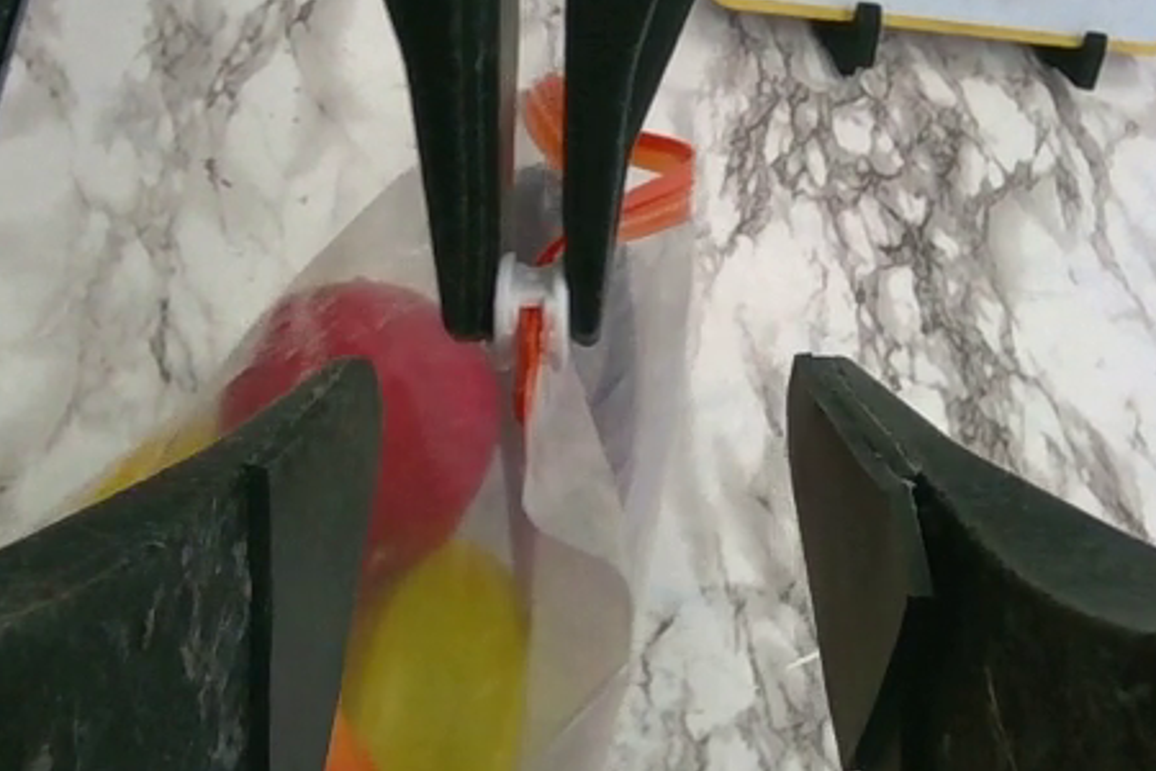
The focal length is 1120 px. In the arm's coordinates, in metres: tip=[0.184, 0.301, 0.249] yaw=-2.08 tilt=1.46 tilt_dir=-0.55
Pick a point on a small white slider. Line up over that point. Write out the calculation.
Small white slider: at (533, 294)
Where the gripper would land: (586, 376)
Error right in the picture ≈ -0.009 m
Error up in the picture ≈ 0.006 m
Picture right, in the arm's axes = (cos(yaw), sin(yaw)) = (cos(-2.08), sin(-2.08)) = (-0.487, -0.873)
Picture up, in the arm's axes = (-sin(yaw), cos(yaw)) = (0.873, -0.487)
Move = error right · picture right + error up · picture up = -0.009 · (-0.487, -0.873) + 0.006 · (0.873, -0.487) = (0.010, 0.005) m
Target = tip + move = (0.184, 0.301) + (0.010, 0.005) = (0.194, 0.306) m
Distance to move = √(0.010² + 0.005²) = 0.011 m
Already lined up (within 0.02 m)? 0.011 < 0.02, so yes
